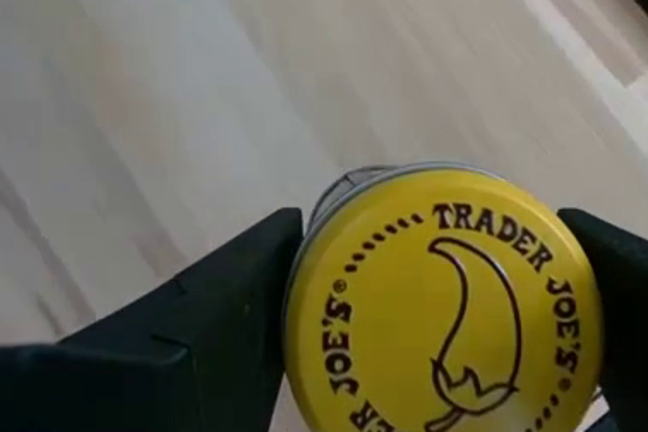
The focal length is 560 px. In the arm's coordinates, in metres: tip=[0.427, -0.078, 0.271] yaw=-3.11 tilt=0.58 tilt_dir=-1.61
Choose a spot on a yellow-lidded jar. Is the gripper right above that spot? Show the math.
Yellow-lidded jar: at (443, 306)
Spot straight below the gripper: (435, 230)
Gap right in the image ≈ -0.003 m
Gap up in the image ≈ -0.012 m
Image right, in the arm's axes = (cos(yaw), sin(yaw)) = (cos(-3.11), sin(-3.11)) = (-1.000, -0.032)
Image up, in the arm's axes = (-sin(yaw), cos(yaw)) = (0.032, -1.000)
Move = gap right × image right + gap up × image up = -0.003 × (-1.000, -0.032) + (-0.012) × (0.032, -1.000) = (0.003, 0.012) m
New position = tip + move = (0.427, -0.078) + (0.003, 0.012) = (0.430, -0.066) m
Length of the move = √(0.003² + 0.012²) = 0.012 m
Lined up (within 0.02 m)? 0.012 < 0.02, so yes
